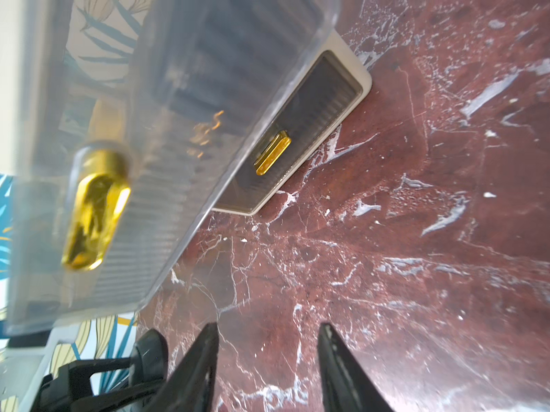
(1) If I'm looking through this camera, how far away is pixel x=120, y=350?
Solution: Around 64.2 centimetres
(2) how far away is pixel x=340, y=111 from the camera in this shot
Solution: Around 23.4 centimetres
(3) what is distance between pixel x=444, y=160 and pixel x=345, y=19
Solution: Around 19.4 centimetres
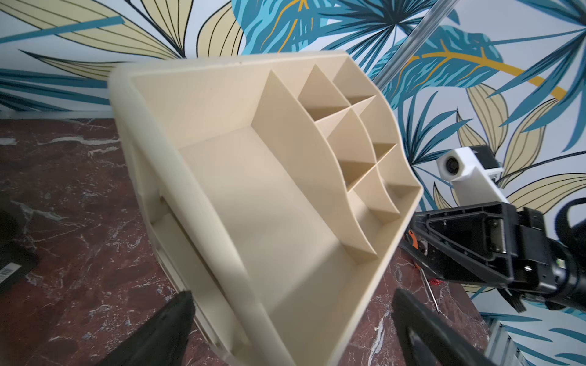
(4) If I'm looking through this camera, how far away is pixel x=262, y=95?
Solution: Around 16.5 centimetres
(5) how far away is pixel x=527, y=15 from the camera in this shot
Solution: Around 43.8 centimetres
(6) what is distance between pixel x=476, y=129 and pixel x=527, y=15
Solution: Around 22.9 centimetres
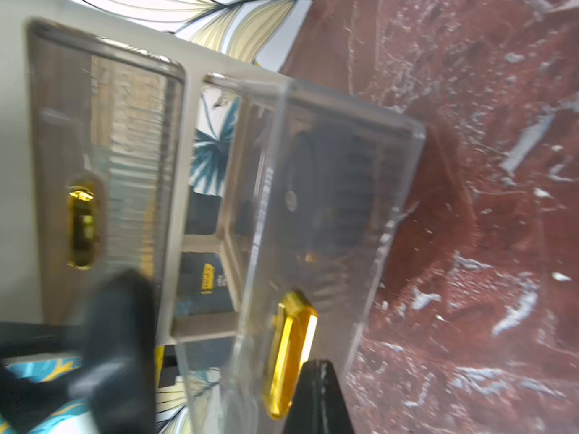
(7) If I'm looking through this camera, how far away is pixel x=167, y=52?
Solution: Around 15.3 centimetres
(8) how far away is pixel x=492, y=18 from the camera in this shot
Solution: Around 16.5 centimetres
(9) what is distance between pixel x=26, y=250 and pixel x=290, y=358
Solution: Around 16.5 centimetres
